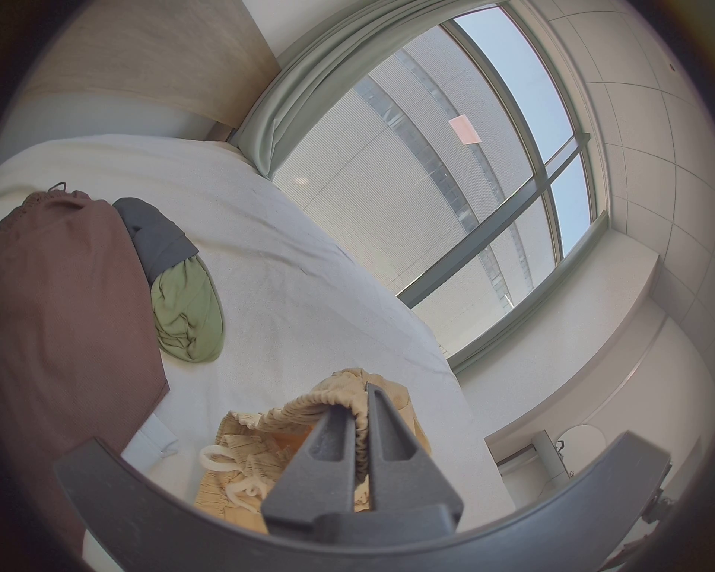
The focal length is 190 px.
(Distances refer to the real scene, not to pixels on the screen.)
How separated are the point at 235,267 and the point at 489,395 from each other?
2147 mm

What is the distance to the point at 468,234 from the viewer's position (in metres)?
1.372

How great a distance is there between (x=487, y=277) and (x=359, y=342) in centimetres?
147.3

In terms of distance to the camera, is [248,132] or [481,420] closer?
[248,132]

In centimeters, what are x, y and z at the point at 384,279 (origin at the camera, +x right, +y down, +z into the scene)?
(21.4, -4.9, 149.1)

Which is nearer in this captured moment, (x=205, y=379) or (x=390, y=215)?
(x=205, y=379)

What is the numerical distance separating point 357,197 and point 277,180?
1.636 ft

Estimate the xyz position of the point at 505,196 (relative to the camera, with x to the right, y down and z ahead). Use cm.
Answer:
(119.7, -72.4, 121.9)

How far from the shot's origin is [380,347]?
60.5cm

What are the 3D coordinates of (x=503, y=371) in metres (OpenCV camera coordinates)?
(1.409, 0.817, 1.477)

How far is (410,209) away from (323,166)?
624mm

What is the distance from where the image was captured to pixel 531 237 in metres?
1.321

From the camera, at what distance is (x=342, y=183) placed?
1.084 m

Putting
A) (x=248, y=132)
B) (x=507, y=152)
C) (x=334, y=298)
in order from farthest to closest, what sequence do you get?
(x=507, y=152)
(x=248, y=132)
(x=334, y=298)

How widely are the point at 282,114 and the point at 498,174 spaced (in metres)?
1.488

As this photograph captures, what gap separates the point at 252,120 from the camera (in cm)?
67.4

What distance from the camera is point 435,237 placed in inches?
53.43

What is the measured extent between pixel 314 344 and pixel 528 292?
7.396ft

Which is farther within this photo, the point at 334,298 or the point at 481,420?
the point at 481,420

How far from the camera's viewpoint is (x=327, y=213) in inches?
46.11

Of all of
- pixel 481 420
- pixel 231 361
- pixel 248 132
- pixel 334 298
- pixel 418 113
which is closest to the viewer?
pixel 231 361

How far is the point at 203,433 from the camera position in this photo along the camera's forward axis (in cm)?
13.6

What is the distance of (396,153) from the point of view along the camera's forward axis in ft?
3.362
